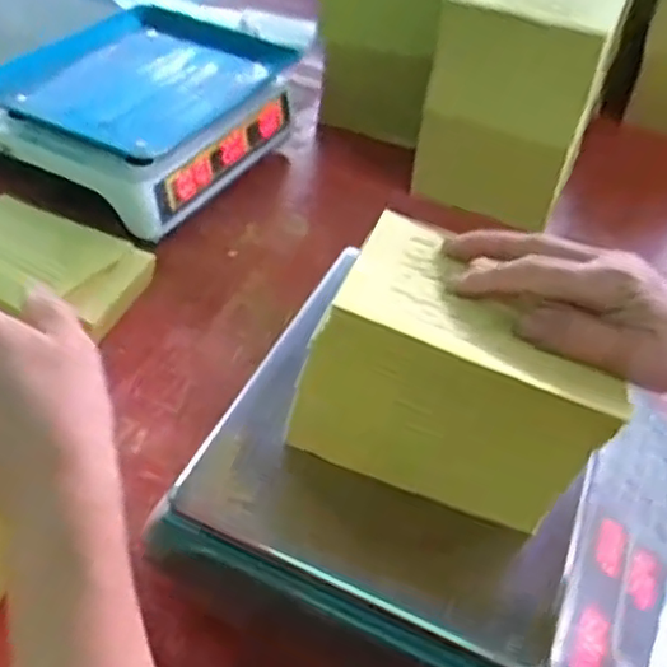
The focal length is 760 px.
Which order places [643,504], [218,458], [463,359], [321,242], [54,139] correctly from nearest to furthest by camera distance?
1. [463,359]
2. [218,458]
3. [643,504]
4. [54,139]
5. [321,242]

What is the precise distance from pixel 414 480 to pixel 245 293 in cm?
33.5

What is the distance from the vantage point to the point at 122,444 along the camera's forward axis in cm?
58.2

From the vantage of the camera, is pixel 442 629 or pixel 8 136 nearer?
pixel 442 629

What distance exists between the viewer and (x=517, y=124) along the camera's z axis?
2.816ft

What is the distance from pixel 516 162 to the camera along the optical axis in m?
0.91

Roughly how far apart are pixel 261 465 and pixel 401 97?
651mm

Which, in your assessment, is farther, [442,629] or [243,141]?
[243,141]

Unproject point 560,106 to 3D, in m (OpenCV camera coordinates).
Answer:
(0.223, -0.226, 0.829)

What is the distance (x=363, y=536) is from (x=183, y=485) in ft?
0.36

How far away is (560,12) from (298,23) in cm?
44.2

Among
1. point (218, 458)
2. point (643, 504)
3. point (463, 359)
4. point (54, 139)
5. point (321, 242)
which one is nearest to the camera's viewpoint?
point (463, 359)

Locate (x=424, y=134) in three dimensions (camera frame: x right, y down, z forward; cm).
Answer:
(9.7, -22.6, 92.2)

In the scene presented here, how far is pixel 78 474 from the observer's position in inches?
11.67

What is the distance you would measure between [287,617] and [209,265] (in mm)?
399

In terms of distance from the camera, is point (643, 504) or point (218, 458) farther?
point (643, 504)

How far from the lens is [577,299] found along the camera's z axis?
0.43 meters

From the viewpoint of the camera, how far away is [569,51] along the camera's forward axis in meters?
0.79

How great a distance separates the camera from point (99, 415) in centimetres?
32.2

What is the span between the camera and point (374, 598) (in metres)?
0.41

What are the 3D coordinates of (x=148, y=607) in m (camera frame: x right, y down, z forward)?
(-0.120, 0.177, 0.464)

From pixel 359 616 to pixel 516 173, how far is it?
0.64 metres

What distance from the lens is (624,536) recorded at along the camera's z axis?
52.5cm
